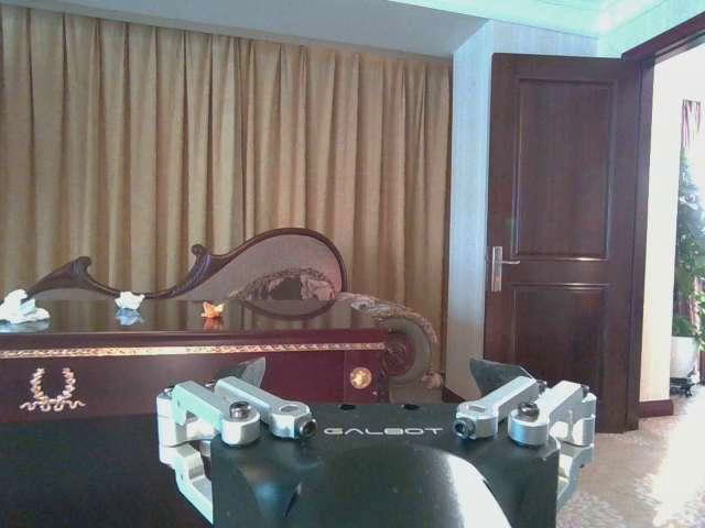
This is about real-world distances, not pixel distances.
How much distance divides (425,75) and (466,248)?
1441mm

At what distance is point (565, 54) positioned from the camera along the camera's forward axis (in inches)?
96.08

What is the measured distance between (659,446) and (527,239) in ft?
4.003

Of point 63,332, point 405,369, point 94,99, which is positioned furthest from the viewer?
point 94,99

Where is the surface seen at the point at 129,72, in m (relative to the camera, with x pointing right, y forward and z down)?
(-1.358, 2.654, -1.216)

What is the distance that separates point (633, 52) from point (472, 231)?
4.155 feet

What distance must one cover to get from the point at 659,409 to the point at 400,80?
8.868ft

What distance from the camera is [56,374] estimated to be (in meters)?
0.721

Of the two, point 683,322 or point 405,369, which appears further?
point 683,322

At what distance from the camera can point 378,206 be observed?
307.0 cm

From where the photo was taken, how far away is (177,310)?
951mm

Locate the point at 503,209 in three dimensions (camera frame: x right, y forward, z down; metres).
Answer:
(0.826, 2.267, -0.303)

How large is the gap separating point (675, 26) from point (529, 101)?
740 mm

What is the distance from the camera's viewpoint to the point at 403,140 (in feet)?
10.143

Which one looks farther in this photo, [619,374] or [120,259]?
[120,259]

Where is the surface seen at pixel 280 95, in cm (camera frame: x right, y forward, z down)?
(-45.5, 291.0, -116.8)

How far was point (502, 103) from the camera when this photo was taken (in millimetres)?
2256

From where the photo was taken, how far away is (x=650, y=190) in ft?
8.034

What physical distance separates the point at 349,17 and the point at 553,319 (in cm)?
201.0

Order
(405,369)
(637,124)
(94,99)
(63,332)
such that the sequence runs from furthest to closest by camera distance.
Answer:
(94,99) → (637,124) → (405,369) → (63,332)

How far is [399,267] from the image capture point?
120.35 inches

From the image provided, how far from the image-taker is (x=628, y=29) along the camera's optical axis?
2364mm

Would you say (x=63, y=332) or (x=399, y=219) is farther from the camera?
(x=399, y=219)
